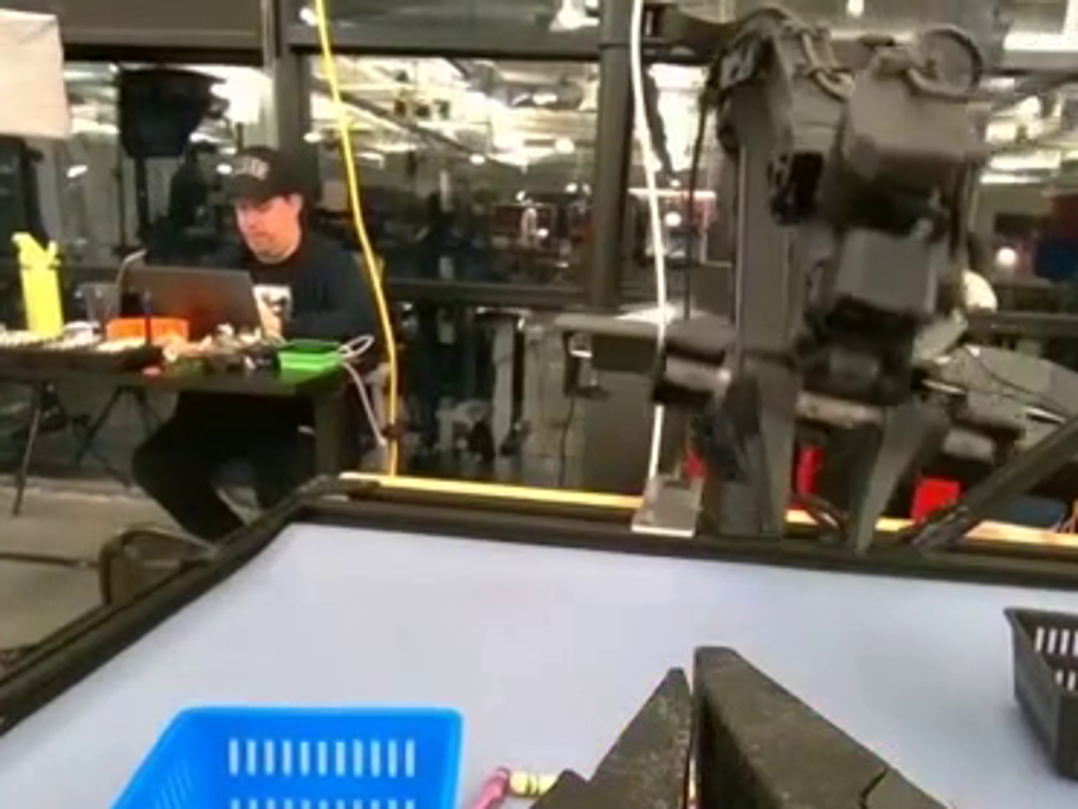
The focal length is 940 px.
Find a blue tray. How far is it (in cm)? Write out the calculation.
Position in the image: (273, 793)
Edges: (124, 789), (452, 795)
Span in the image = sqrt((452 - 124)^2 + (795 - 789)^2) = 328 px
Actual span: about 12.1 cm
Depth = focal length * actual span / span in the image = 940 * 12.1 / 328 = 34.7 cm
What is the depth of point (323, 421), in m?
2.02
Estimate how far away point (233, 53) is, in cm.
295.6
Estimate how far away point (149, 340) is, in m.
1.97
